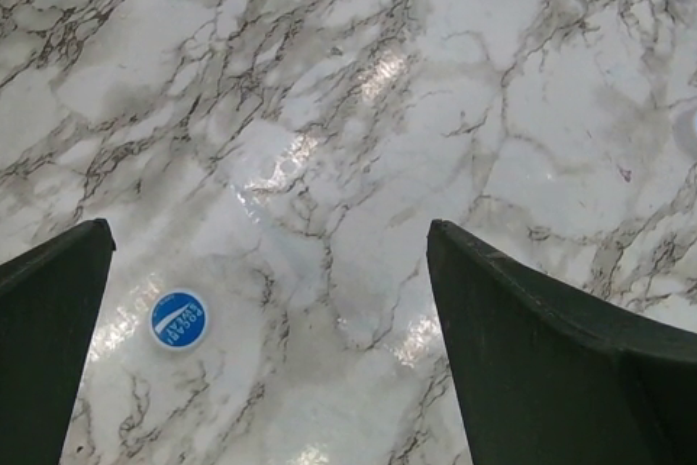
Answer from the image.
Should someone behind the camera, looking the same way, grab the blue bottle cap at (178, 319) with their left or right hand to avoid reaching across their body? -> Left.
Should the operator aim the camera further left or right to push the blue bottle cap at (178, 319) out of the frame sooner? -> Right.
